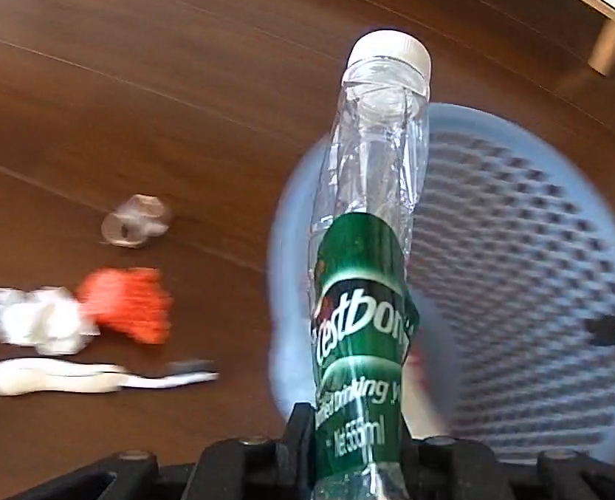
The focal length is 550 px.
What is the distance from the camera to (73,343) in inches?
15.29

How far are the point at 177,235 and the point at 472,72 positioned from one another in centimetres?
43.9

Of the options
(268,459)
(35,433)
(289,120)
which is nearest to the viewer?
(268,459)

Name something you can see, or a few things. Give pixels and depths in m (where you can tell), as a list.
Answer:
- crumpled white tissue (33, 314): 0.383 m
- small clear scrap (136, 218)
- bottle (365, 285): 0.128 m
- blue basket (520, 270)

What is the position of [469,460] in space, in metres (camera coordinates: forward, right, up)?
(0.090, 0.029, -0.037)

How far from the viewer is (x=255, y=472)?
9.7 centimetres

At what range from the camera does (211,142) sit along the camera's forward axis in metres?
0.52

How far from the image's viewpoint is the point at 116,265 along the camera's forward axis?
1.463 ft

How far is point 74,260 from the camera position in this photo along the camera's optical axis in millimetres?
438

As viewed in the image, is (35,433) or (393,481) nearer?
(393,481)

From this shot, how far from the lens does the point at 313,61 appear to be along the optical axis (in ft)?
1.98

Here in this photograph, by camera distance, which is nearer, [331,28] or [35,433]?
[35,433]

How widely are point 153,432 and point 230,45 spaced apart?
411 mm

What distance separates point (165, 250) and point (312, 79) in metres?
0.26

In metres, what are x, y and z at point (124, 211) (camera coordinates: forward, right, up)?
(0.460, -0.158, 0.035)

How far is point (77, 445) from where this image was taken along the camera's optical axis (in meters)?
0.38

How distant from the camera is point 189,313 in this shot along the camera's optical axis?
1.456ft

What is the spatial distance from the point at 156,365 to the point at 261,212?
0.17m
